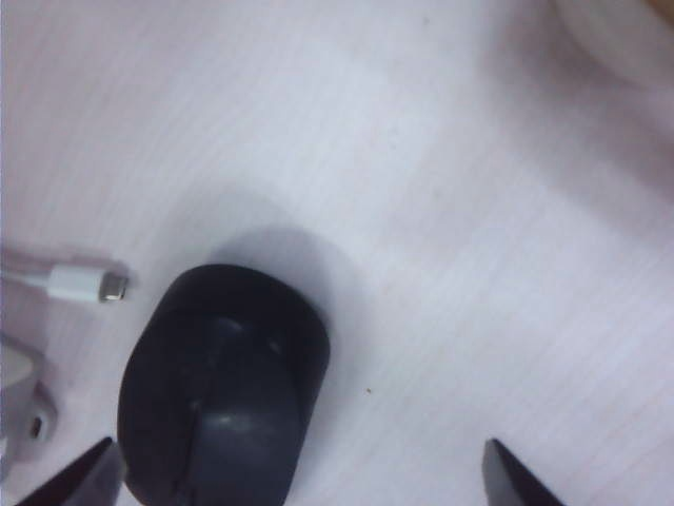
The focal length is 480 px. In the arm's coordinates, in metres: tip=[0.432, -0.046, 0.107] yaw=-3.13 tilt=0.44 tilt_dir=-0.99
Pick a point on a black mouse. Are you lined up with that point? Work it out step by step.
Black mouse: pixel (228, 363)
Where the gripper would land: (370, 337)
Gap right in the picture ~ -0.035 m
Gap up in the picture ~ 0.000 m
Picture right, in the arm's axes = (cos(yaw), sin(yaw)) = (cos(-3.13), sin(-3.13)) = (-1.000, -0.012)
Picture up, in the arm's axes = (-sin(yaw), cos(yaw)) = (0.012, -1.000)
Move = gap right * picture right + gap up * picture up = -0.035 * (-1.000, -0.012) + 0.000 * (0.012, -1.000) = (0.035, 0.000) m
Target = tip + move = (0.432, -0.046) + (0.035, 0.000) = (0.467, -0.046) m
Distance to move = sqrt(0.035**2 + 0.000**2) = 0.035 m
Lined up (within 0.02 m)? 0.035 >= 0.02, so no
